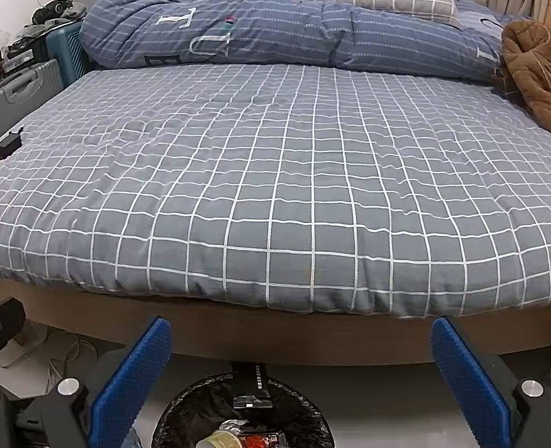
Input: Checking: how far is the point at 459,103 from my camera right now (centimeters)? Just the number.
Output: 75.3
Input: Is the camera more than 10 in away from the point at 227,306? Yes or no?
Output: Yes.
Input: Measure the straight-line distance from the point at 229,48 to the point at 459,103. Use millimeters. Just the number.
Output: 744
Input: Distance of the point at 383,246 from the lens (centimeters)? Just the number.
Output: 35.9
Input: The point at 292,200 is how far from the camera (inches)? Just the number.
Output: 15.8
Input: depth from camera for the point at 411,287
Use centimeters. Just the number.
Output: 34.6
